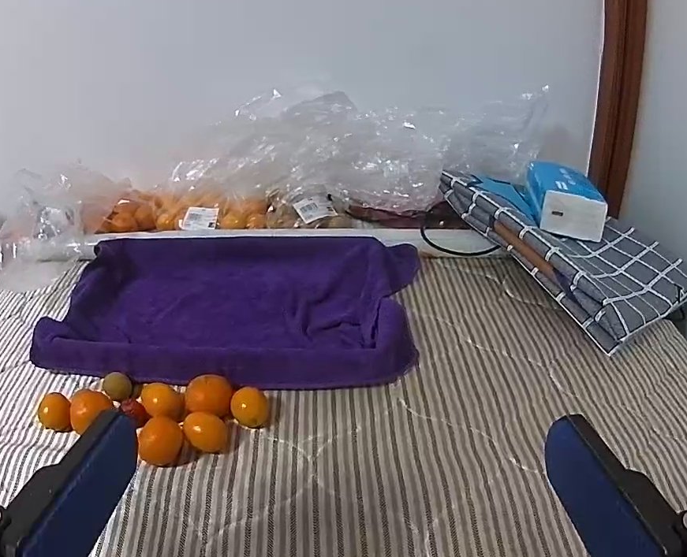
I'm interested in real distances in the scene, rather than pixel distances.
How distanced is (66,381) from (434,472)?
0.357 meters

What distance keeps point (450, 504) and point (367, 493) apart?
61 millimetres

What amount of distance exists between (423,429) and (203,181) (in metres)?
0.488

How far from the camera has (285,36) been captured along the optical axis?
63.1 centimetres

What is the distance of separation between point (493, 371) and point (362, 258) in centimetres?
20.2

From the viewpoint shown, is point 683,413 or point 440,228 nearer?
point 683,413

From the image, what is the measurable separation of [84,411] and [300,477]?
7.19 inches

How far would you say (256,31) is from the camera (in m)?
0.624

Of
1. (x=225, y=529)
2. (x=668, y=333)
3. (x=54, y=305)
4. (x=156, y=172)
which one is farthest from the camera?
(x=156, y=172)

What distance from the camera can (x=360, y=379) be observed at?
1.365 ft

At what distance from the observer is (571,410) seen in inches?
15.30

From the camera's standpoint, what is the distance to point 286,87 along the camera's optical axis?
26.37 inches

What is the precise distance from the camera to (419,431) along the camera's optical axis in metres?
0.382

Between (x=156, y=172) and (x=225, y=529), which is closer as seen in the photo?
(x=225, y=529)

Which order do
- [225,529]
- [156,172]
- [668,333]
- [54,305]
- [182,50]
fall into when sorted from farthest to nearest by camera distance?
1. [156,172]
2. [182,50]
3. [54,305]
4. [668,333]
5. [225,529]

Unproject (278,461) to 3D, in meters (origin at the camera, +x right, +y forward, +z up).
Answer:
(-0.050, 0.357, -0.142)

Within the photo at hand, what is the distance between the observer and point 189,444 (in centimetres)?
36.8

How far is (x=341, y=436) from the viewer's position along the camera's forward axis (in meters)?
0.377

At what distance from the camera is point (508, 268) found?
58.9cm

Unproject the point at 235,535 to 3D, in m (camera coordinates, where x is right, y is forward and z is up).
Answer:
(-0.075, 0.299, -0.179)

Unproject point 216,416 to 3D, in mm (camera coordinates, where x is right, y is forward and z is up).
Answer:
(-105, 382, -114)

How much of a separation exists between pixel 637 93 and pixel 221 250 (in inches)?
26.34

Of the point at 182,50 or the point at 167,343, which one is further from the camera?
the point at 182,50
